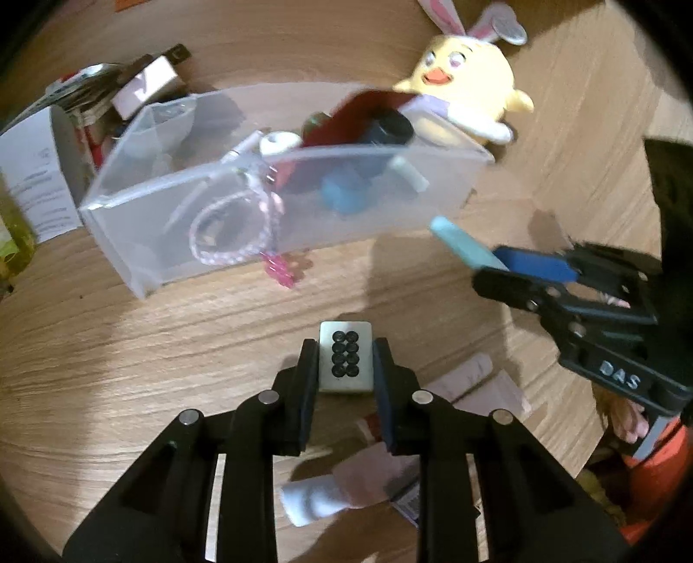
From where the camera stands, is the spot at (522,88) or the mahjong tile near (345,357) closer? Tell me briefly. The mahjong tile near (345,357), I think.
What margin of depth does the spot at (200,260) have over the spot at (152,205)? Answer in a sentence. That's about 4.8 cm.
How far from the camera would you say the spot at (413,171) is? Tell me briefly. Roughly 14.9 cm.
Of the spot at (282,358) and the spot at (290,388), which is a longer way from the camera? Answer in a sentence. My answer is the spot at (282,358).
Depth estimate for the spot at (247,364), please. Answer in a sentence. The spot at (247,364) sits about 12.7 cm away.
